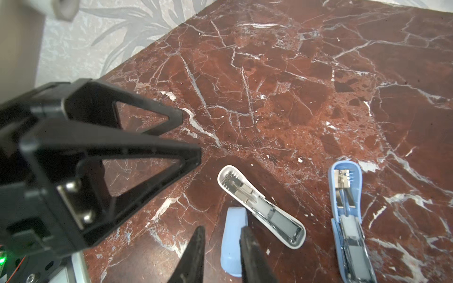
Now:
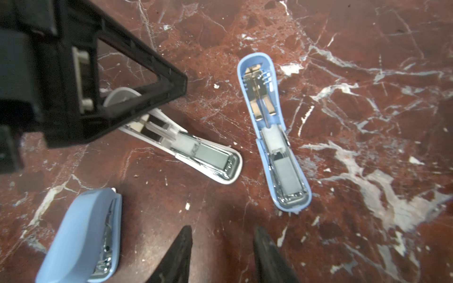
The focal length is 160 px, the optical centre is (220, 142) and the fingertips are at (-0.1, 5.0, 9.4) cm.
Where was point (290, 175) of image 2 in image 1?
[361, 263]
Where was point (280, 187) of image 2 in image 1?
[351, 269]
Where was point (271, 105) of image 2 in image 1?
[351, 198]
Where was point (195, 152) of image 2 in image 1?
[270, 216]
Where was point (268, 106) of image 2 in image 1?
[348, 199]
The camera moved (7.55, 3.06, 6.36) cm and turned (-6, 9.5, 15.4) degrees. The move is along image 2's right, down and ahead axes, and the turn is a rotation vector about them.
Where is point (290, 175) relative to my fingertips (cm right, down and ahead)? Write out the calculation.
Match in image 1: (361, 263)
Lens distortion: small
With the camera's turn undone = (361, 263) rotated by (6, -9.5, -15.4) degrees = (333, 196)
Disparity in x = 333 - 290 = 43 px
Pixels from centre = 333 - 220 = 113 px
Depth = (focal length × move right - pixels from centre × move ahead) / disparity = (160 × 7.55 - 113 × 6.36) / 43 = (1208 - 718.68) / 43 = 489.32 / 43 = 11.4 cm
Right of the camera ≈ 5.0 cm
Down from the camera ≈ 2.2 cm
Offset = (right, down, depth) - fingertips = (5.0, 2.2, 11.4) - (-0.1, 5.0, 9.4) = (5.1, -2.8, 2.0) cm
Between the fingers? no
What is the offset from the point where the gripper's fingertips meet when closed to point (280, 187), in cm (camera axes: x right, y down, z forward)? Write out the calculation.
Match in image 1: (351, 269)
Lens distortion: small
With the camera's turn undone = (351, 269) rotated by (6, -9.5, -15.4) degrees = (327, 203)
Disparity in x = 327 - 280 = 47 px
Pixels from centre = 327 - 220 = 107 px
Depth = (focal length × move right - pixels from centre × move ahead) / disparity = (160 × 7.55 - 107 × 6.36) / 47 = (1208 - 680.52) / 47 = 527.48 / 47 = 11.2 cm
Right of the camera ≈ 4.2 cm
Down from the camera ≈ 3.0 cm
Offset = (right, down, depth) - fingertips = (4.2, 3.0, 11.2) - (-0.1, 5.0, 9.4) = (4.3, -2.0, 1.8) cm
Between the fingers? no
